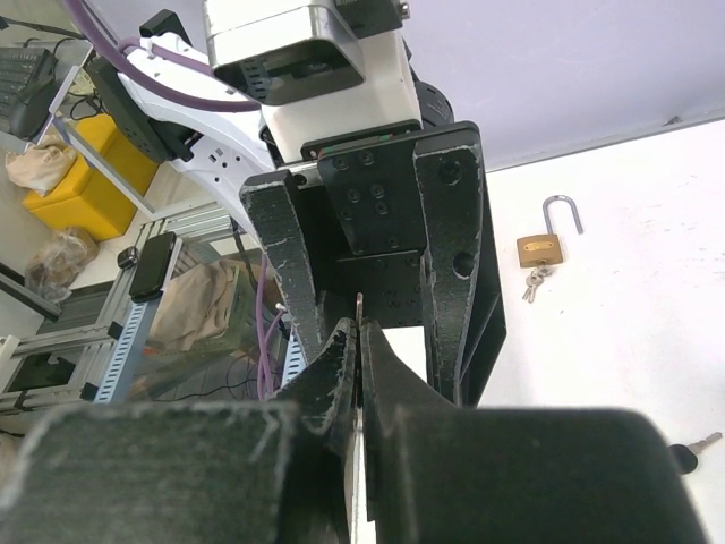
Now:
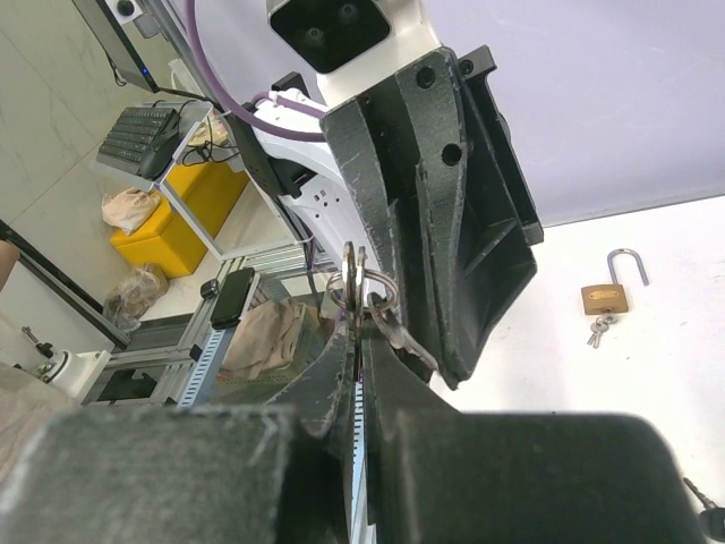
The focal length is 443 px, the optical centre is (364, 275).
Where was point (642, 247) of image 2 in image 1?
[577, 193]
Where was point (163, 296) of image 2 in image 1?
[93, 260]
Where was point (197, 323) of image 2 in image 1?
[116, 297]
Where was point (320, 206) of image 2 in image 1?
[218, 168]
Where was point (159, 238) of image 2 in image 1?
[79, 198]
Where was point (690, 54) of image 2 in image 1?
out of view
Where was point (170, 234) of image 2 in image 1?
[92, 193]
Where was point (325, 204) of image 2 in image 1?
[224, 165]
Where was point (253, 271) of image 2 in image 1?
[174, 236]
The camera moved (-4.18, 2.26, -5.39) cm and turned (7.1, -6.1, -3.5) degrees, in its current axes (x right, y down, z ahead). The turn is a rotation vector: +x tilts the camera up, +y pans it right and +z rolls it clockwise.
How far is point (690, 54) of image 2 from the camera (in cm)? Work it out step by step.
Same point in image 1: out of view, so can't triangulate
Depth by eye ~ 64.3 cm
